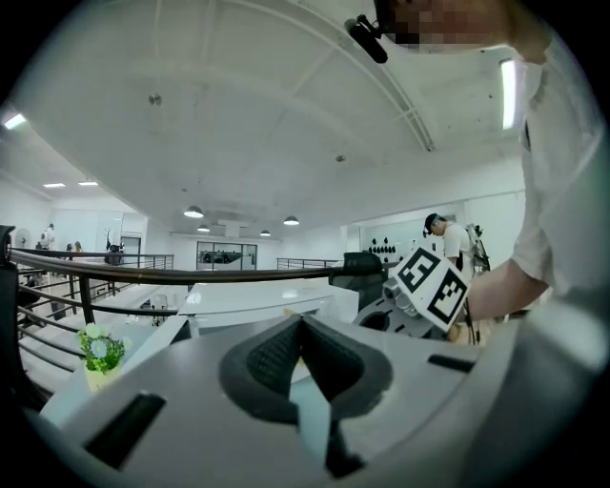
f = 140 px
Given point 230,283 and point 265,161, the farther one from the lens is point 265,161.
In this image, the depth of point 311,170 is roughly 3.75 meters.
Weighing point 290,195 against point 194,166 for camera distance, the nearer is point 194,166.
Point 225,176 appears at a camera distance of 3.59 meters.
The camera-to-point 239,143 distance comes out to 2.60 meters.
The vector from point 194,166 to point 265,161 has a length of 1.85 meters.
